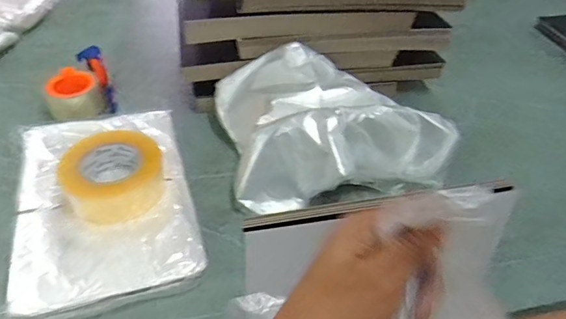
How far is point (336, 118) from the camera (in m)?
0.58
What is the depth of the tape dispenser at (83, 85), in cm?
72.7
